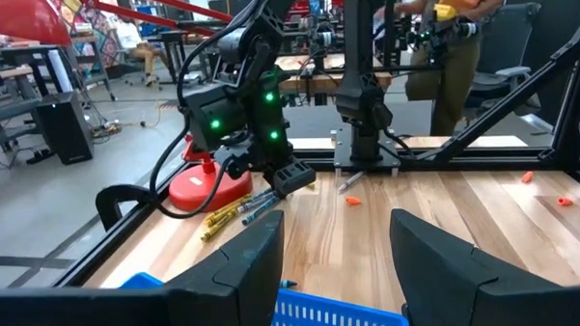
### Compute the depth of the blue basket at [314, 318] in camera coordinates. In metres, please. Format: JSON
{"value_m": 0.285}

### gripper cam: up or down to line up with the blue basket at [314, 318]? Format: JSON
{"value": "down"}

